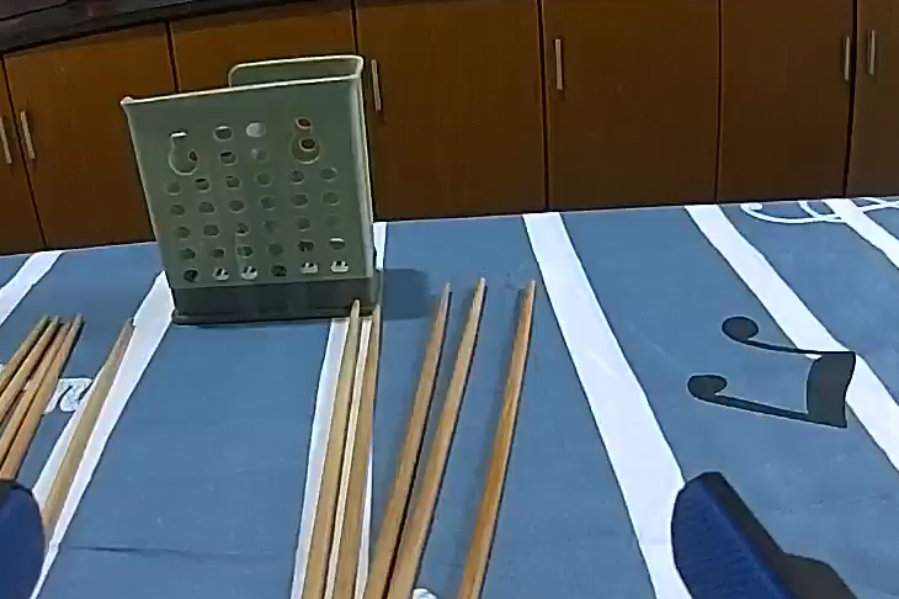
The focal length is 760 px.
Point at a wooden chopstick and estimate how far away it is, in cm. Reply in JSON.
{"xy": [429, 365], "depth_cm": 38.7}
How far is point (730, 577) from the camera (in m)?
0.09
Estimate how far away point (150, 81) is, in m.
1.50
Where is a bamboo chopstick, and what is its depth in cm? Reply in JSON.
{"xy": [519, 359], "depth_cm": 38.2}
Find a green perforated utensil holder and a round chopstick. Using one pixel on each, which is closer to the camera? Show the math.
Green perforated utensil holder: at (258, 170), depth ≈ 41.5 cm
Round chopstick: at (354, 504), depth ≈ 30.0 cm
Depths: 30.0 < 41.5
Answer: round chopstick
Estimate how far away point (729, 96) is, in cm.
152.7
